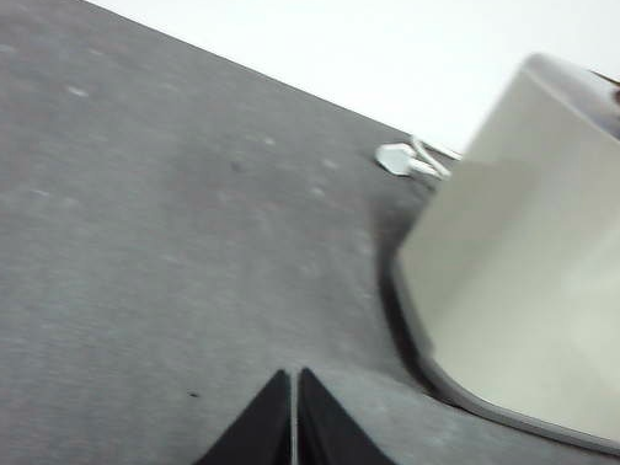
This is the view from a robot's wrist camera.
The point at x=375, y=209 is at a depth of 52.1 centimetres.
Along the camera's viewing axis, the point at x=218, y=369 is 28.1 centimetres out.
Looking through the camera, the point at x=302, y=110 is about 66.6 centimetres away.
